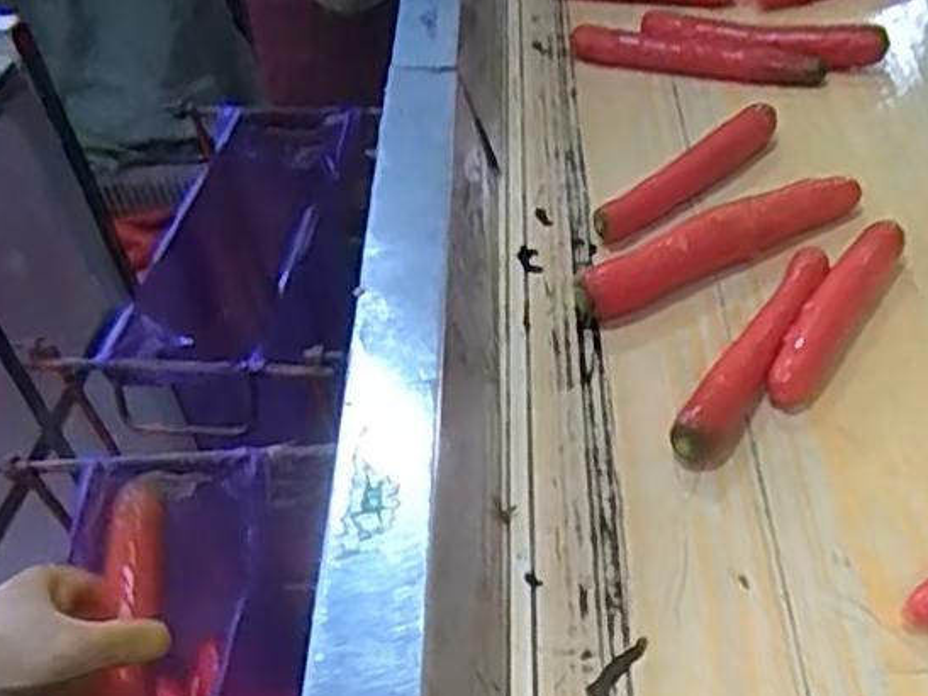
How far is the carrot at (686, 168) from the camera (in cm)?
87.0
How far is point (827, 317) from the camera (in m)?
0.71
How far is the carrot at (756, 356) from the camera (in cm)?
70.3
